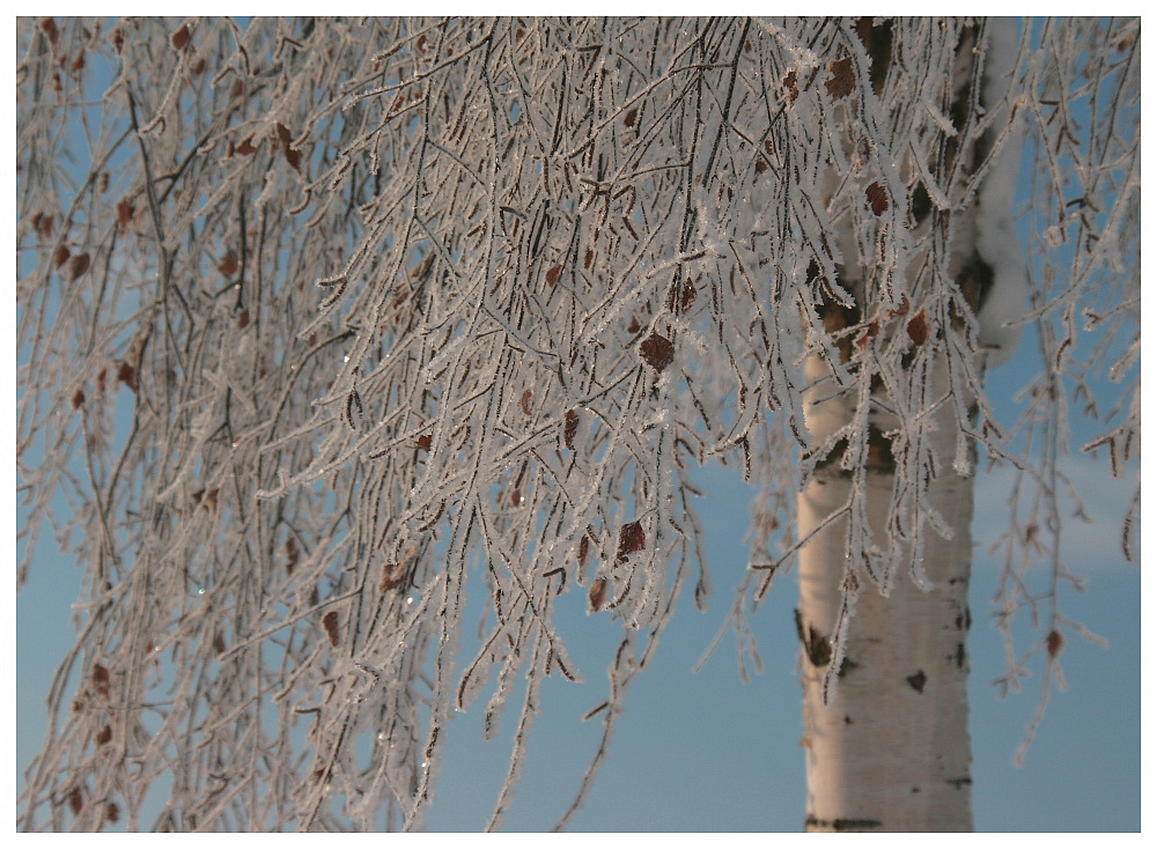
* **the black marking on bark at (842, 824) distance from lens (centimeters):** 214
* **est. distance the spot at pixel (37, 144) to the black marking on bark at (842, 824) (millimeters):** 1495
